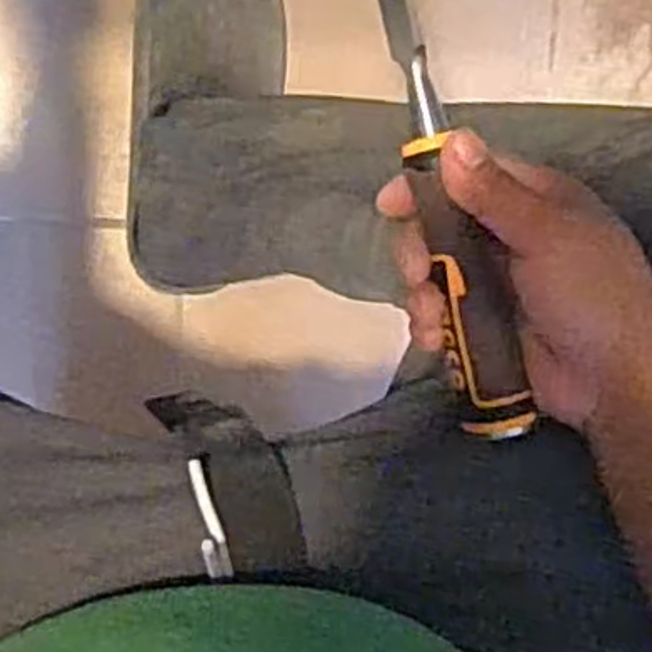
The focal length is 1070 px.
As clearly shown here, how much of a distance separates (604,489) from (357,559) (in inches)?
4.25

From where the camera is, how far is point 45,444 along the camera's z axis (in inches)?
16.32

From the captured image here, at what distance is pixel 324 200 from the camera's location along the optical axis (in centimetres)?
70.4

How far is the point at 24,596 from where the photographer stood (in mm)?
401

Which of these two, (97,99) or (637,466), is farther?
(97,99)

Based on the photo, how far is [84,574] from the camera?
41.0 centimetres

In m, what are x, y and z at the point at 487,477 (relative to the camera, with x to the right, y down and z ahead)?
(0.069, 0.066, 0.465)

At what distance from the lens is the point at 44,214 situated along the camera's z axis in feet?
2.80

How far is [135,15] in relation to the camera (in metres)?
0.83

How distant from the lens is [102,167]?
0.87 meters

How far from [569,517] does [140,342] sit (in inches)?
20.23

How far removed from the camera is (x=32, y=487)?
1.342ft

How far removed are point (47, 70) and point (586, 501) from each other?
23.67 inches

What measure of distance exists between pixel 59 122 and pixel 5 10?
0.10 meters

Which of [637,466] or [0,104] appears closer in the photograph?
[637,466]

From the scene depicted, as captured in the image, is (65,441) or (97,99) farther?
(97,99)

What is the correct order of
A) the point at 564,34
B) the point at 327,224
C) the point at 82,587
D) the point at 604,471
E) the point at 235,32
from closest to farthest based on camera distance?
1. the point at 82,587
2. the point at 604,471
3. the point at 327,224
4. the point at 235,32
5. the point at 564,34

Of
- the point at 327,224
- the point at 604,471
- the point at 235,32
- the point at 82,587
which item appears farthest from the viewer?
the point at 235,32

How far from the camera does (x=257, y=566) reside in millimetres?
435

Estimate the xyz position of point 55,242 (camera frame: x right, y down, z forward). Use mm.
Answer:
(-222, -68, 862)

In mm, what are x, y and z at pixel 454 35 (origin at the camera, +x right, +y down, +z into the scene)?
(105, -240, 891)

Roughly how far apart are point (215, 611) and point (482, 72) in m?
0.62

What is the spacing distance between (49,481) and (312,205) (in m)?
0.34
